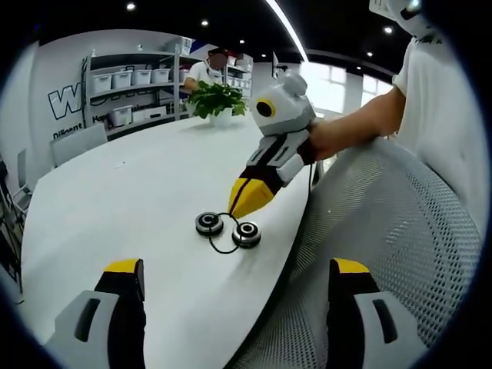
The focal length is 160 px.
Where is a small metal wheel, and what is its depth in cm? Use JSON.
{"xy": [247, 234], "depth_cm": 22.5}
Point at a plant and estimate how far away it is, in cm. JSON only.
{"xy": [211, 99], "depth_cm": 83.4}
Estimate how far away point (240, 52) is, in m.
3.775
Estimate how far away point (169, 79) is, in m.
2.115
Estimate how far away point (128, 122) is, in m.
1.815
